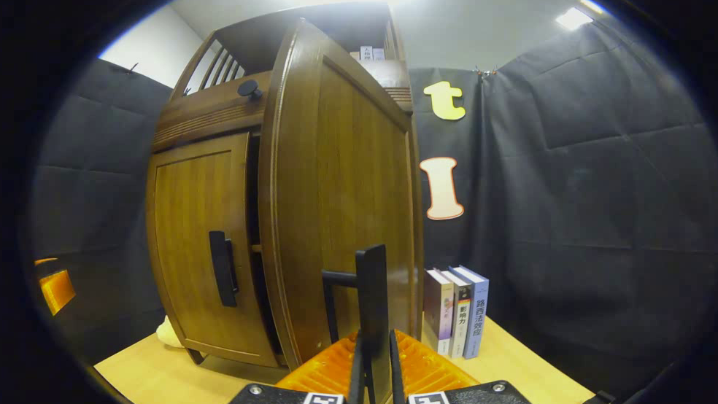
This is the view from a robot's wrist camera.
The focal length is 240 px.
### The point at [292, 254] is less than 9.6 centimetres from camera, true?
no

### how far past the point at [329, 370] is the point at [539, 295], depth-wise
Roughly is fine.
47 centimetres

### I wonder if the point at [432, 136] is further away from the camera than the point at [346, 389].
yes

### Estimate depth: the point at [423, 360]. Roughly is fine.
9 centimetres

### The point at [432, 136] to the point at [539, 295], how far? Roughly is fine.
90 centimetres

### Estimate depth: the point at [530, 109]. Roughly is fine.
69 centimetres

